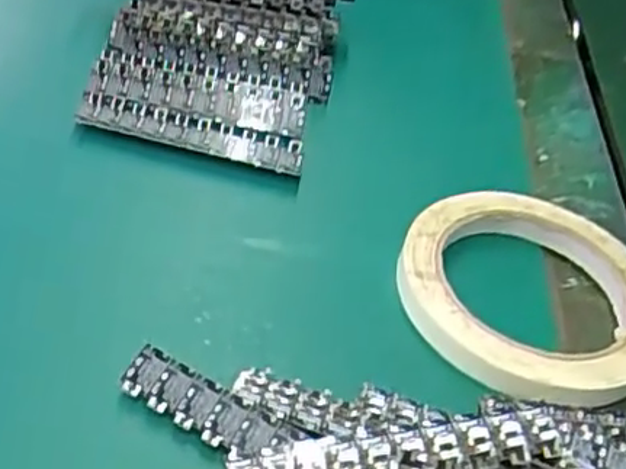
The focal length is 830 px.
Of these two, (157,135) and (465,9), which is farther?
(465,9)

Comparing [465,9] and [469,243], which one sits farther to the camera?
[465,9]

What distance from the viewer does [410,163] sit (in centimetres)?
46.7

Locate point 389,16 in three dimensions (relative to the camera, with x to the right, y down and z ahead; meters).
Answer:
(0.043, -0.125, 0.495)

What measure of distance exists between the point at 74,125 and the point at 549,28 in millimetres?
312

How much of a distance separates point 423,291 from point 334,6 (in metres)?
0.204

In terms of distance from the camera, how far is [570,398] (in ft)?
1.060

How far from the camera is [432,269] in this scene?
35.0cm

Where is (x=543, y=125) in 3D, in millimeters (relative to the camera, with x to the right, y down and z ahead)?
(120, -58, 468)

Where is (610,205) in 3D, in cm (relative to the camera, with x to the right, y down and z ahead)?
(13.9, -1.4, 42.6)

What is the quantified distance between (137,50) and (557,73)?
242 millimetres

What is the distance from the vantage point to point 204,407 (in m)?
0.281

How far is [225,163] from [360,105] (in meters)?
0.114

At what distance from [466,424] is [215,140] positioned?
179 millimetres

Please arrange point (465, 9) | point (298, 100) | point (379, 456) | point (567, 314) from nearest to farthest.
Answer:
point (379, 456)
point (567, 314)
point (298, 100)
point (465, 9)

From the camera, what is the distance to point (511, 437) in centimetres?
28.7

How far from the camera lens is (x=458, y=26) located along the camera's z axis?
1.721ft

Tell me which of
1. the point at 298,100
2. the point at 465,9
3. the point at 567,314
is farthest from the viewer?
the point at 465,9

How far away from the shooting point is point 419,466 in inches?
10.69

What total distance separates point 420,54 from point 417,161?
0.228 feet

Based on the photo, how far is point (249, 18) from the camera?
45.7 centimetres

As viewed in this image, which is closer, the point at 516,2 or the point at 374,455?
the point at 374,455

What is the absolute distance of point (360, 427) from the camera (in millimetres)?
288
